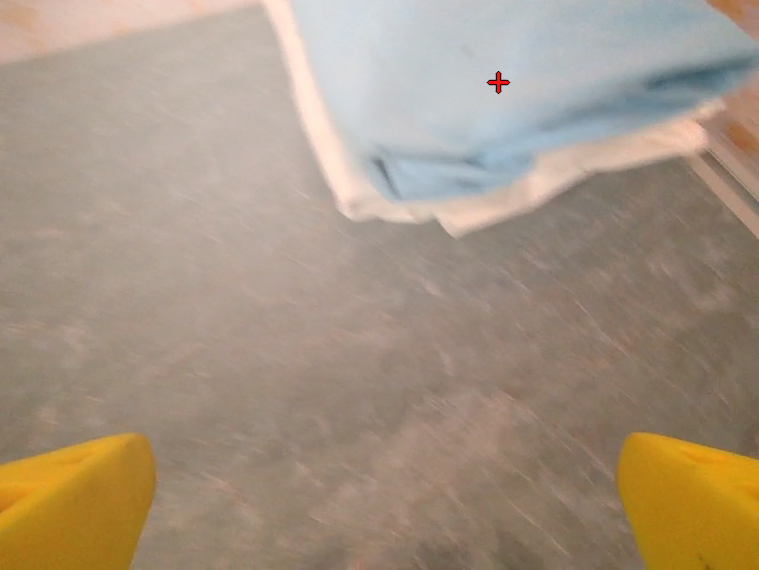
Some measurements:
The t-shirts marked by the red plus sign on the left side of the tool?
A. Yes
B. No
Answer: B. No
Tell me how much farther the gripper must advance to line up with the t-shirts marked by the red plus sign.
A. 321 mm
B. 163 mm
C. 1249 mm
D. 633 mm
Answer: B. 163 mm
